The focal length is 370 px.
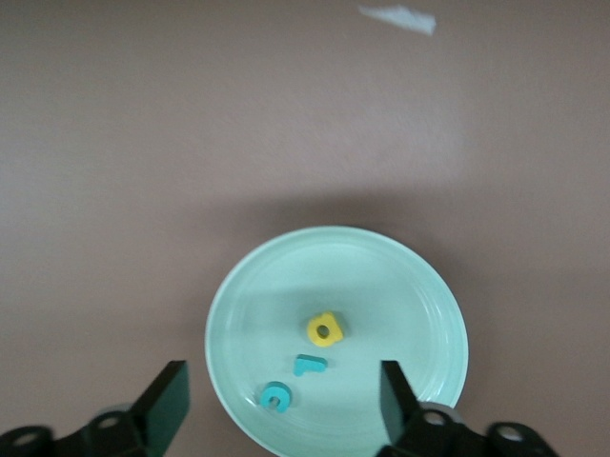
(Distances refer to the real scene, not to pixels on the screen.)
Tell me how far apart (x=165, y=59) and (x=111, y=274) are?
18.0 centimetres

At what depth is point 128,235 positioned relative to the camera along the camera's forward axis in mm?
304

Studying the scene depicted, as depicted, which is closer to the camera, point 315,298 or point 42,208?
point 315,298

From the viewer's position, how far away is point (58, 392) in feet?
1.104

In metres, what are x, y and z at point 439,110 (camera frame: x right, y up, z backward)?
(0.095, 0.087, -0.264)

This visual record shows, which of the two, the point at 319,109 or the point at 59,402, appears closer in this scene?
the point at 319,109

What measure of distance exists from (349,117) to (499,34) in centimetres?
11.6

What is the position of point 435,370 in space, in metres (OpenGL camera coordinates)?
(0.097, -0.105, -0.280)

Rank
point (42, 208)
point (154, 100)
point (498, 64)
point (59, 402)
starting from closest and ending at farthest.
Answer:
point (498, 64)
point (154, 100)
point (42, 208)
point (59, 402)

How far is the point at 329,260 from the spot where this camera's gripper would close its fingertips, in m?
0.125

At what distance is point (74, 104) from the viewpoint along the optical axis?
29.1cm

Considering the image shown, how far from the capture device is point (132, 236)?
0.304 meters

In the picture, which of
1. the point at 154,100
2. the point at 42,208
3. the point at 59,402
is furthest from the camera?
the point at 59,402

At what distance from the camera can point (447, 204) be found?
0.898 ft

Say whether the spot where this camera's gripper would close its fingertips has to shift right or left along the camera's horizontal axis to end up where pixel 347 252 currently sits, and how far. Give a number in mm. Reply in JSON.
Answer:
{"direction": "right", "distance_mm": 40}

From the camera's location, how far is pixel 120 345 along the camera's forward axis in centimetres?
32.2

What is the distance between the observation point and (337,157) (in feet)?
0.907

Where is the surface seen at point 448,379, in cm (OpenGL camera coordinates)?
(10.5, -11.0, -27.4)

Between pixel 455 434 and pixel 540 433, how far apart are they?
265mm

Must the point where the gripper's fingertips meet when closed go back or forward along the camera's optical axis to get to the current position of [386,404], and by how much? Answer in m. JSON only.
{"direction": "back", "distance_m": 0.028}

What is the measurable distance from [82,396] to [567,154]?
447 mm

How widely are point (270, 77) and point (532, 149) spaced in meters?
0.196

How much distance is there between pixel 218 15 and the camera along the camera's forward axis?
269 mm

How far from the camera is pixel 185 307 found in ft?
1.015

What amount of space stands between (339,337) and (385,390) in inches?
5.80

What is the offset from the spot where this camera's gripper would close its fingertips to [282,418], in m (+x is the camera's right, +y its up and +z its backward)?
(-0.011, -0.091, -0.138)

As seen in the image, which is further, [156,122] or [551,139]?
[156,122]
